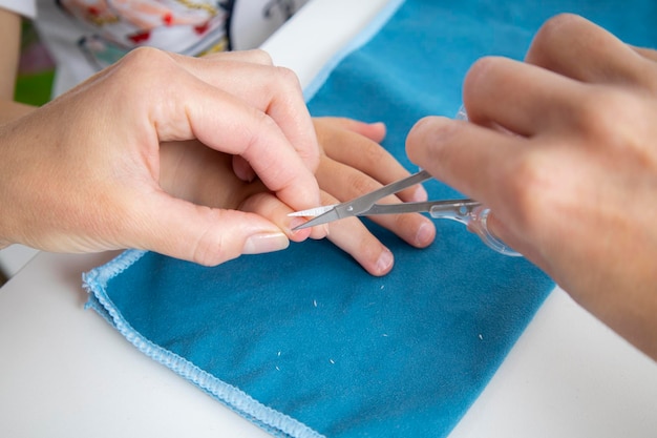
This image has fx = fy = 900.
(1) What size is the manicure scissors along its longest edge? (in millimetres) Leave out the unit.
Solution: 88
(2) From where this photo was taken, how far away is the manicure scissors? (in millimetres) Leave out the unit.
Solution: 333
